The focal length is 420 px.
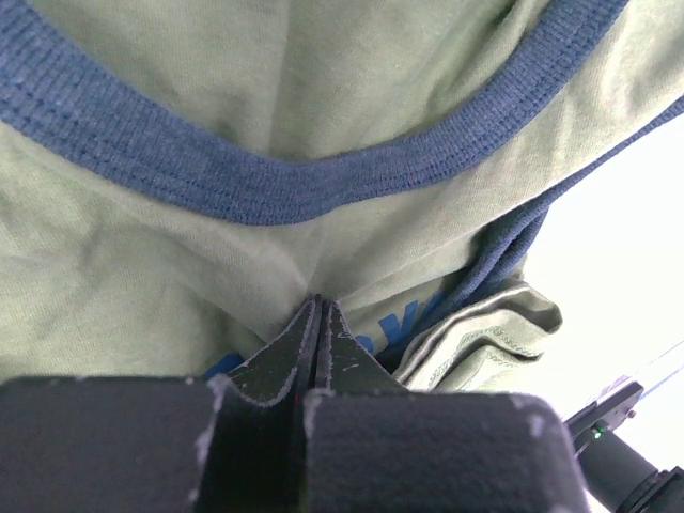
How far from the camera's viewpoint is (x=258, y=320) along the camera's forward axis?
13.1 centimetres

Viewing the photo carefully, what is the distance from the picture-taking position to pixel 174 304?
119 millimetres

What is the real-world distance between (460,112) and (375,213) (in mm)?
40

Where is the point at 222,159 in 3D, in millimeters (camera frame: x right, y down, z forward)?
(-29, -25, 104)

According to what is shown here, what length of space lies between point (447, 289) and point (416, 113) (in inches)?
3.08

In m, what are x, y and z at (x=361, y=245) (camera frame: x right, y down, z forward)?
(0.007, -0.005, 0.141)

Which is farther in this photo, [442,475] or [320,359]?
[320,359]

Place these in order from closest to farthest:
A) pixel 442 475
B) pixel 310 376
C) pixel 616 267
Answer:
pixel 442 475 < pixel 310 376 < pixel 616 267

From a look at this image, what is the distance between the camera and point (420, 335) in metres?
0.17

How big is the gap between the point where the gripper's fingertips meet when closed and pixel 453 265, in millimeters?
56

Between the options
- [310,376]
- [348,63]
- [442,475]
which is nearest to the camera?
[442,475]

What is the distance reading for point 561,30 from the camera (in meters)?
0.12

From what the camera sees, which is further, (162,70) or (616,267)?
(616,267)

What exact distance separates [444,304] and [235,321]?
8.8 cm

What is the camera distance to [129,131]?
91mm

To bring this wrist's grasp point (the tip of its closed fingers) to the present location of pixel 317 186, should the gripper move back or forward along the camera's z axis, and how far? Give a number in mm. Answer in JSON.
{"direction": "back", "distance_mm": 30}

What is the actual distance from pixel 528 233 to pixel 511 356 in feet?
0.21

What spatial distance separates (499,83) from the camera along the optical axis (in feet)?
0.40

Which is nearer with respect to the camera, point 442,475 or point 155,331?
point 442,475

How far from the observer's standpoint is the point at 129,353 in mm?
121

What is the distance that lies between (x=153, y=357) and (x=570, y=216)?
18.6cm

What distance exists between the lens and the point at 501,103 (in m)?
0.12

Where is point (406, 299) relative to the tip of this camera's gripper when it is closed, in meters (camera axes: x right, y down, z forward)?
(0.032, -0.002, 0.017)

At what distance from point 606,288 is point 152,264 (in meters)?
0.27

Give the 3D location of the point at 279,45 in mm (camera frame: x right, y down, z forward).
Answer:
(-15, -51, 100)

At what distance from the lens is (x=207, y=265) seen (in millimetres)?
115

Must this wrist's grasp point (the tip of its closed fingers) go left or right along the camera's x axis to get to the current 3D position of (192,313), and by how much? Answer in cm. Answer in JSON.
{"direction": "left", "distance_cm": 3.8}
